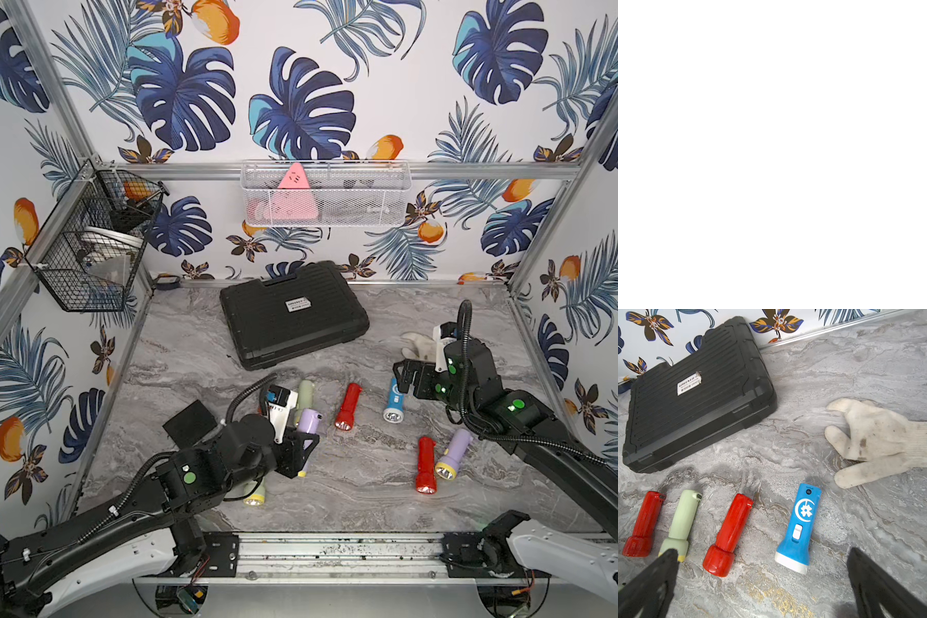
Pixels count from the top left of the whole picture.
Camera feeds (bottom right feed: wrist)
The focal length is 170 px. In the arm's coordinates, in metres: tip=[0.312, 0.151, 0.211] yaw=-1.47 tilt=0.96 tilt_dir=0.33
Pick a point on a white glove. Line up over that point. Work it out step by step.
White glove: at (885, 439)
Spot straight below the gripper: (802, 554)
Offset right in the picture ≈ 0.141 m
Offset up in the picture ≈ 0.150 m
Picture right, in the arm's axes = (cos(yaw), sin(yaw)) = (cos(-1.47), sin(-1.47)) = (0.101, -0.995)
Picture up, in the arm's axes = (-sin(yaw), cos(yaw)) = (0.995, 0.101)
Move = offset right × picture right + offset up × picture up = 0.141 × (0.101, -0.995) + 0.150 × (0.995, 0.101) = (0.163, -0.125) m
Target = tip + move = (0.312, 0.151) + (0.163, -0.125) = (0.475, 0.026) m
Length of the move = √(0.163² + (-0.125)²) = 0.205 m
Lined up to begin with (within 0.02 m)? 0.205 ≥ 0.02, so no
